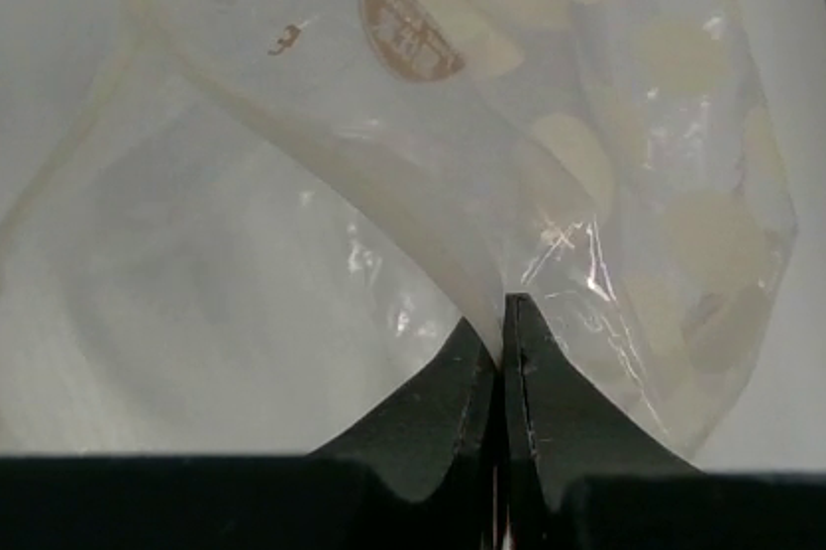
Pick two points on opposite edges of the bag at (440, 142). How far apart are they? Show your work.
True size ≈ 29.6 cm
Edge pixels: (60, 142), (773, 142)
Size in the image = 773 - 60 = 713 px
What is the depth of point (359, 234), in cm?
29.1
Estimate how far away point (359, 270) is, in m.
0.29
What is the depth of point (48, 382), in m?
0.25
